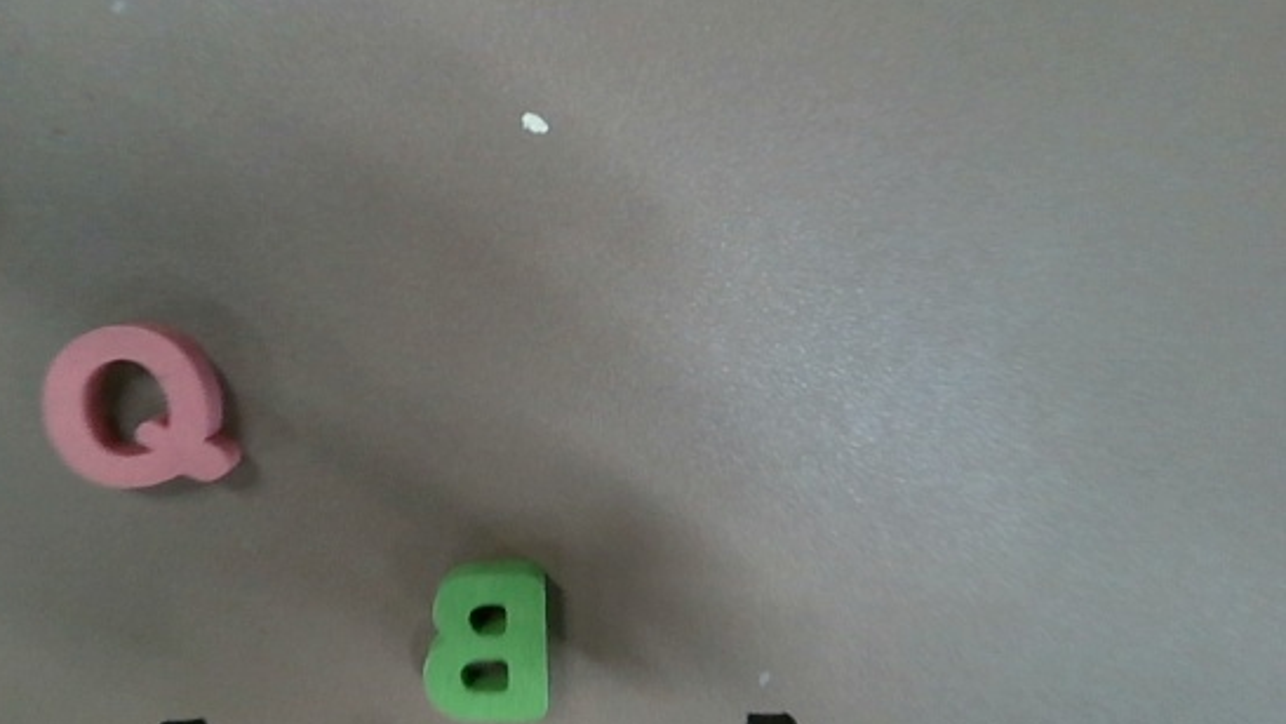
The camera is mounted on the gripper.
What size is the green letter at (490,657) along its longest edge? Roughly is fine. Use a full sentence.
=> The longest visible dimension of the green letter at (490,657) is 3 centimeters.
